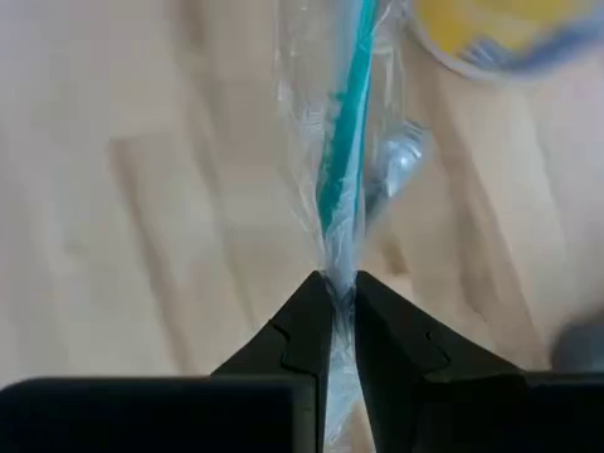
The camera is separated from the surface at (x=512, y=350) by 21.9 centimeters.
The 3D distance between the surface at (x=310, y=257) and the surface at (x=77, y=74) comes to 15.3 centimeters.
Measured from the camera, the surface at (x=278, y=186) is 21.4 centimeters away.
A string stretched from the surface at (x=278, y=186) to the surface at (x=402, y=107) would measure 7.7 centimeters.
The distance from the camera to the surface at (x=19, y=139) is 21.1 centimeters.
